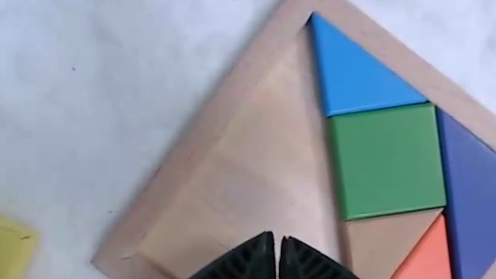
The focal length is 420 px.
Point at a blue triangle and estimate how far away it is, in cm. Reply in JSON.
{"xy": [357, 83], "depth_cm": 13.9}
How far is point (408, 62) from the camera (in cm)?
14.0
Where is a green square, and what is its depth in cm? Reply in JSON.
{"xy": [389, 170], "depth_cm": 13.9}
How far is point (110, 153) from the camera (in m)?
0.144
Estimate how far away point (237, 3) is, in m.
0.144
